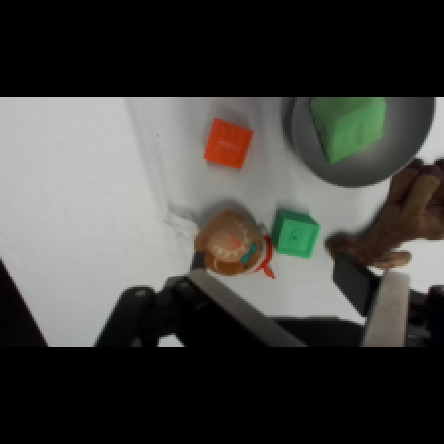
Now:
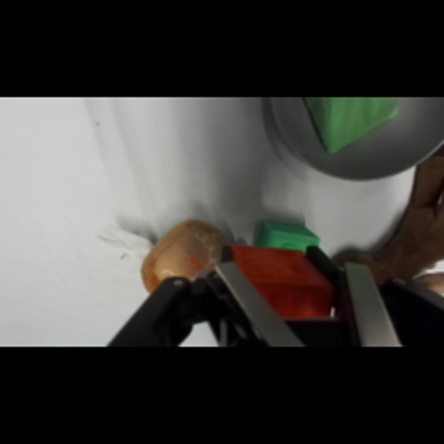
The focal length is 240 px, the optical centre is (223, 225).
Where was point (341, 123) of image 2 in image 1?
[340, 144]
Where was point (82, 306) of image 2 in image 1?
[139, 270]
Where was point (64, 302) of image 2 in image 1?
[126, 267]
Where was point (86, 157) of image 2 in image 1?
[148, 160]
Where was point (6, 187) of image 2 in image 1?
[86, 181]
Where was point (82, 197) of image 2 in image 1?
[143, 190]
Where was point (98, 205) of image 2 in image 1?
[155, 196]
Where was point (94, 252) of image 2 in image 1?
[150, 231]
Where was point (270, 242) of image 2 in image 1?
[284, 228]
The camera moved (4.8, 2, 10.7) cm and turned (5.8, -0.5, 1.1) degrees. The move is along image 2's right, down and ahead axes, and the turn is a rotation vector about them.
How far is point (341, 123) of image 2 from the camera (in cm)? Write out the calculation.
In image 1: (340, 144)
Lens distortion: small
With the camera's turn undone = (340, 144) rotated by (-5.8, 0.5, -1.1) degrees = (338, 168)
Shift in y = 168 - 123 = 45 px
Pixels from centre = 168 - 225 = -57 px
Depth = (focal length × move down - pixels from centre × move ahead) / shift = (240 × 2 - (-57) × 10.7) / 45 = (480 - (-609.9)) / 45 = 1089.9 / 45 = 24.2 cm
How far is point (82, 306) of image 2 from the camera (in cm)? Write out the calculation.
In image 1: (139, 270)
Lens distortion: small
With the camera's turn undone = (139, 270) rotated by (-5.8, 0.5, -1.1) degrees = (140, 297)
Shift in x = 140 - 82 = 58 px
Pixels from centre = 140 - 223 = -83 px
Depth = (focal length × move right - pixels from centre × move ahead) / shift = (240 × 4.8 - (-83) × 10.7) / 58 = (1152 - (-888.1)) / 58 = 2040.1 / 58 = 35.2 cm
